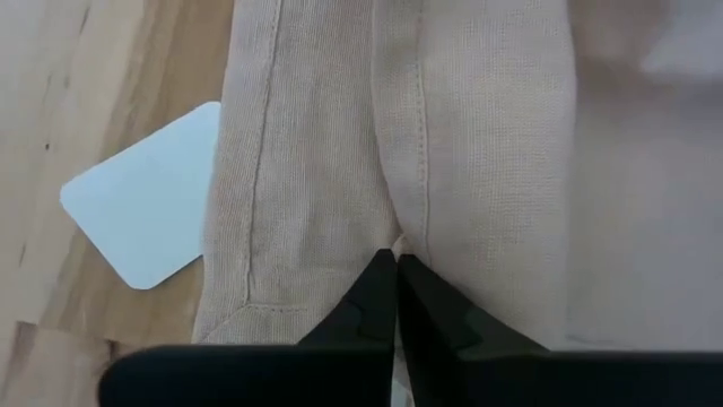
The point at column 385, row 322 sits 0.065 m from the camera.
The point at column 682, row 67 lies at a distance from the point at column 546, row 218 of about 0.074 m.
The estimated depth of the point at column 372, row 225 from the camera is 0.107 m.
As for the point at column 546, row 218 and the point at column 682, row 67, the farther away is the point at column 682, row 67.
